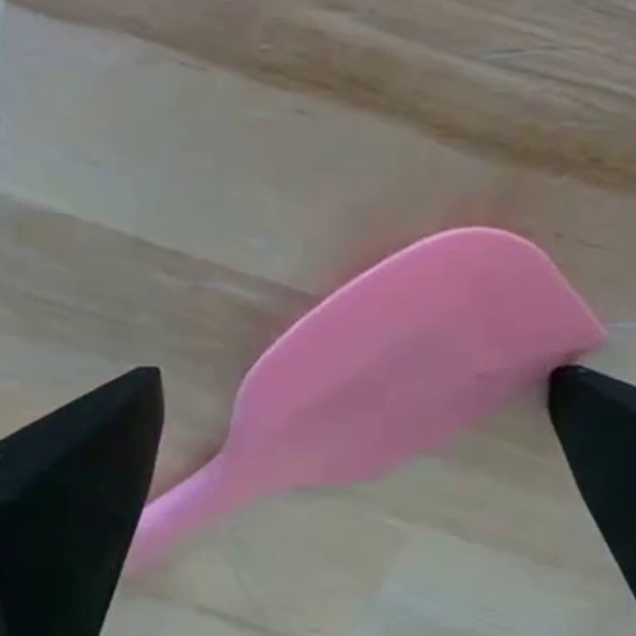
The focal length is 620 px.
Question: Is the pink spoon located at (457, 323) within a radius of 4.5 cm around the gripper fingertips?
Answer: Yes.

